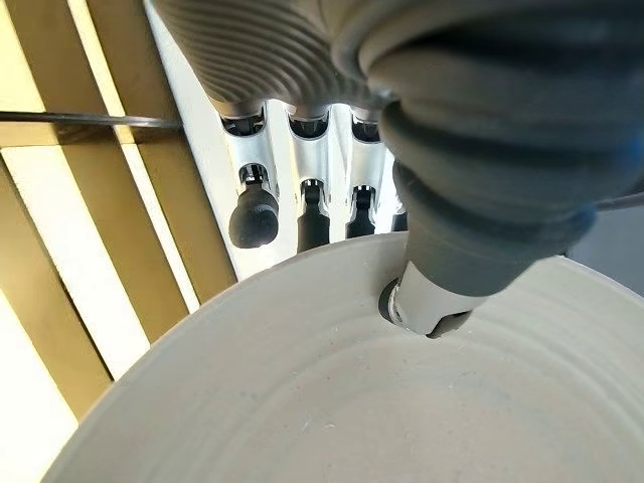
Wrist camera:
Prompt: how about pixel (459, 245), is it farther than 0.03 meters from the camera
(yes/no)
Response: yes

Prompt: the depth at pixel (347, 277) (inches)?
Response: Its depth is about 4.2 inches.

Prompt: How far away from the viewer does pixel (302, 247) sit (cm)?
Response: Pixel (302, 247) sits about 15.0 centimeters away.

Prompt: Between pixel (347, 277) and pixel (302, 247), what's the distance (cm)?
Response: Estimated: 4.9 centimeters.

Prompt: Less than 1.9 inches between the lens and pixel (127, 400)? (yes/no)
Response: no

